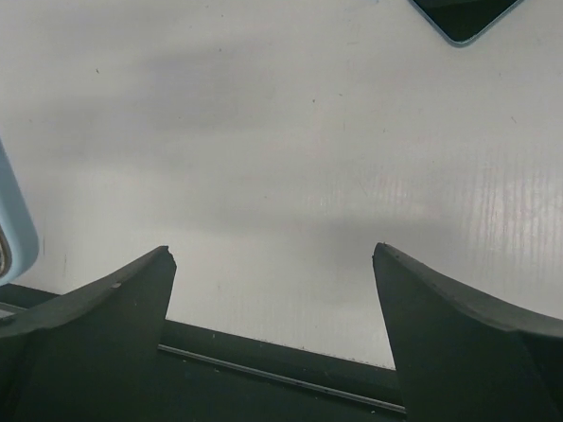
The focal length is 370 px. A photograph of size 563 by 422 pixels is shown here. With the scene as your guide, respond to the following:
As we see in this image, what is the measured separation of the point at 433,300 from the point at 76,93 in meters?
0.475

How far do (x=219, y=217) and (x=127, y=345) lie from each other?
10.22 inches

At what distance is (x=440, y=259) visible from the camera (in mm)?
282

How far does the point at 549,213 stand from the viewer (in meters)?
0.254

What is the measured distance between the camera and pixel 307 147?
12.70 inches

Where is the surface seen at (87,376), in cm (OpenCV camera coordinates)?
(-4.3, 3.7, 8.1)

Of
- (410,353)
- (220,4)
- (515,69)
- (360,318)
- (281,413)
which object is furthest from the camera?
(220,4)

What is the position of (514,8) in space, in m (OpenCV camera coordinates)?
(0.164, -0.143, 0.260)

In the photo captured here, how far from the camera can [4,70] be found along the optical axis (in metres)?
0.492

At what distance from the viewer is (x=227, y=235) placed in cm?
35.5

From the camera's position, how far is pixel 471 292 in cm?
9.5

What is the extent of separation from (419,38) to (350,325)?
0.236 m

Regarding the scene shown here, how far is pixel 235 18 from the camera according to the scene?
0.349m

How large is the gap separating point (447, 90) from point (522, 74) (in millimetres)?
49

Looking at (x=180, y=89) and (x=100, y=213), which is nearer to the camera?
(x=180, y=89)

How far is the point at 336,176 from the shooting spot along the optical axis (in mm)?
313

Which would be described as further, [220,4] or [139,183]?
[139,183]

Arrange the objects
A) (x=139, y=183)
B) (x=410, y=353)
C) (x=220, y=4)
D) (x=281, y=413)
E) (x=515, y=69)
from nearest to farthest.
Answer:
(x=410, y=353) → (x=515, y=69) → (x=281, y=413) → (x=220, y=4) → (x=139, y=183)

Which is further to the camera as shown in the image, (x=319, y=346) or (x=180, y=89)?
(x=180, y=89)

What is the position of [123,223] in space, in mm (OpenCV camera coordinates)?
(-176, 14, 408)

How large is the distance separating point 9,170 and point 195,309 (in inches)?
10.75

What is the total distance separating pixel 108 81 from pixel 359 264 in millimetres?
342

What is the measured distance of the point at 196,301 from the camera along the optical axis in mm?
371
